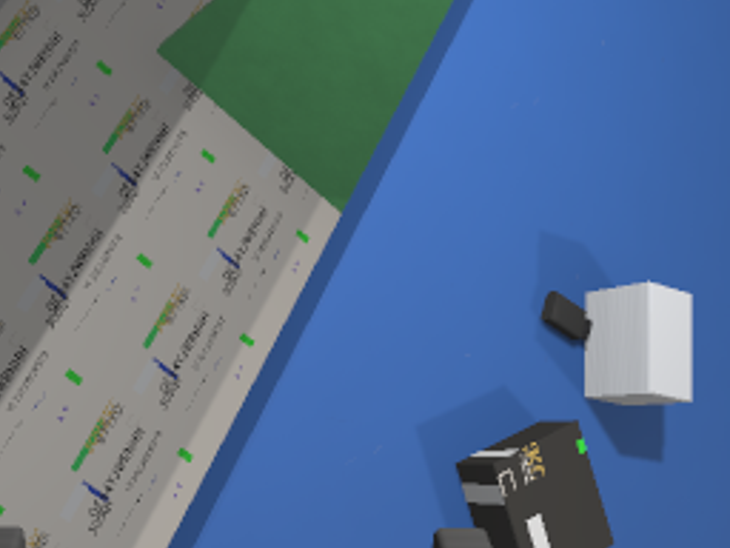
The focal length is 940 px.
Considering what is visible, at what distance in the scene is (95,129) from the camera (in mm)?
1430

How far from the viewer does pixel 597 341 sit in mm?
643

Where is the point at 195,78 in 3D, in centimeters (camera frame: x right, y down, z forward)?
(-29.1, -32.6, 154.3)

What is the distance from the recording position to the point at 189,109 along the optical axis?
1545 millimetres

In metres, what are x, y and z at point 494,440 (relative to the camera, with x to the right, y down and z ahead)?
(0.072, 0.100, 0.586)

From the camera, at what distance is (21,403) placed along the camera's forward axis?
4.210ft

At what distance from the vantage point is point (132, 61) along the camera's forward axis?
1.491 m

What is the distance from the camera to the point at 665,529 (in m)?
0.672

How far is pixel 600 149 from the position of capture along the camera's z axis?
0.692 metres

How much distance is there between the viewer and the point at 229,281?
5.054 ft
